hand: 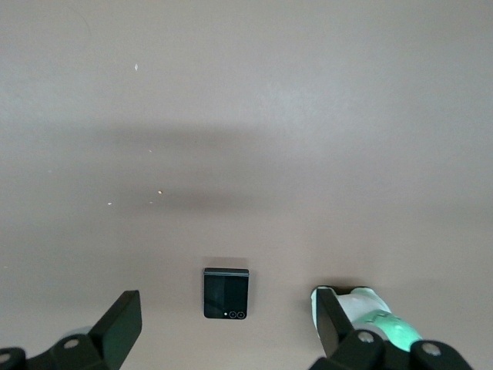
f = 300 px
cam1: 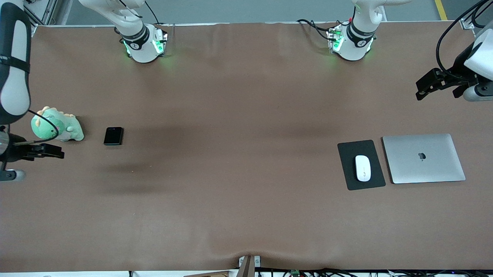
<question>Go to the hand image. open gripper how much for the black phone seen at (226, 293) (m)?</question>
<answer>0.070</answer>
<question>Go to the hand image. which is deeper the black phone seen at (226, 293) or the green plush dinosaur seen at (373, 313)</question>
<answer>black phone</answer>
